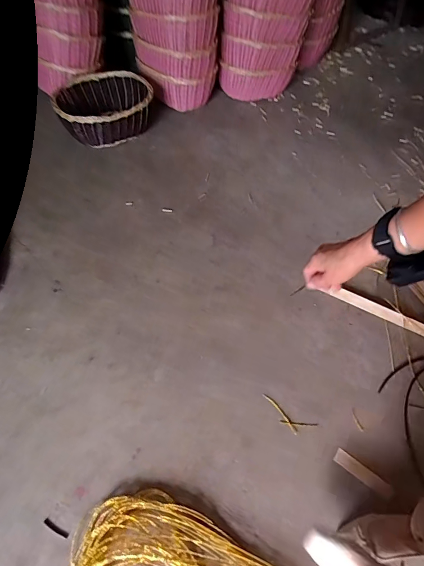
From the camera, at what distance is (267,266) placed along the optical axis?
1.27 m

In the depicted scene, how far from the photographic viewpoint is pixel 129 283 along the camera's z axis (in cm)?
118.9

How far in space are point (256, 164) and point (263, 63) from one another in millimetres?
622

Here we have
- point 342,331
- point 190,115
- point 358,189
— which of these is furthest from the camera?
point 190,115

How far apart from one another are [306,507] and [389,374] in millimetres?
467

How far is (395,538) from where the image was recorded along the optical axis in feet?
2.58

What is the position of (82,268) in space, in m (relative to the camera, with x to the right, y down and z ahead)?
(-0.441, -0.051, 1.189)

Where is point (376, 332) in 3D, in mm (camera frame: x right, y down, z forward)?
(542, 162, 1153)

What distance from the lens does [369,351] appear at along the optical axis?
43.48 inches

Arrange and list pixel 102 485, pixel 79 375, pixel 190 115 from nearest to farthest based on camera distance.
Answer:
pixel 102 485 → pixel 79 375 → pixel 190 115

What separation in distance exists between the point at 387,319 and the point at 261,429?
571 mm

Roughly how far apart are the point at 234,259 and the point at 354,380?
0.56 meters

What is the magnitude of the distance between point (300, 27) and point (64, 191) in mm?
1500

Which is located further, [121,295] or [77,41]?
[77,41]

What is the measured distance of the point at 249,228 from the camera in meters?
1.36

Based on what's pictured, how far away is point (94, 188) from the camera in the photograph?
1.47 meters

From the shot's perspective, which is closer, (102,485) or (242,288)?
(102,485)

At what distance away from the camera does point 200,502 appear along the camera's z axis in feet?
2.79

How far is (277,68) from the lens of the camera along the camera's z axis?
185.0 centimetres

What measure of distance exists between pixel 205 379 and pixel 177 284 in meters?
0.34

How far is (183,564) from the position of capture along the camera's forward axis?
29.49 inches

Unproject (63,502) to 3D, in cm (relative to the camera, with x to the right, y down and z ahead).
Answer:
(-35.3, 52.1, 83.2)

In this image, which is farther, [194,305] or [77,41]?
[77,41]
